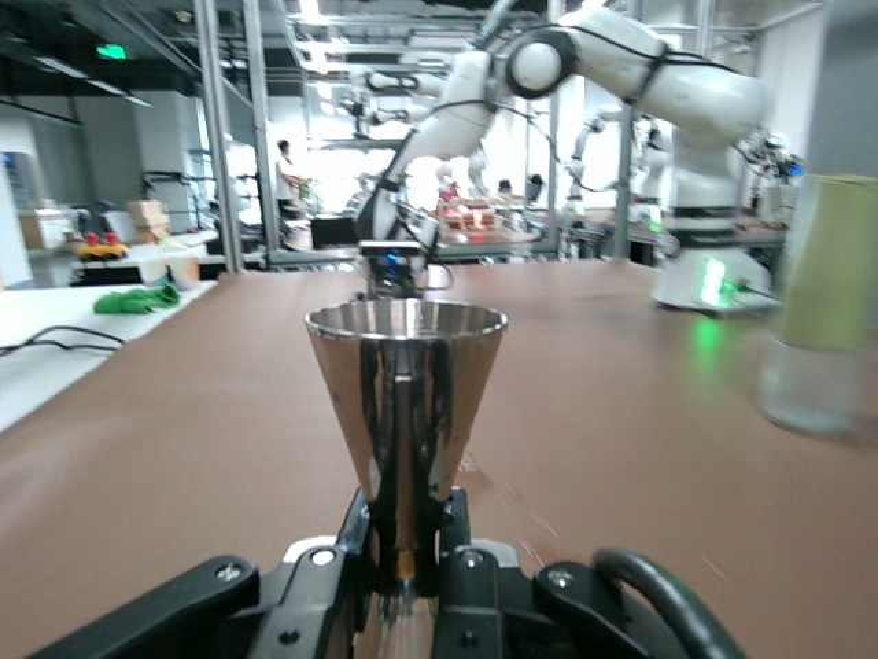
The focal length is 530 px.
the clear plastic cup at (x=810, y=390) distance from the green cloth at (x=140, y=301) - 1.183 m
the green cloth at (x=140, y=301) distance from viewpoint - 1.129 m
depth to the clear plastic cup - 0.491 m
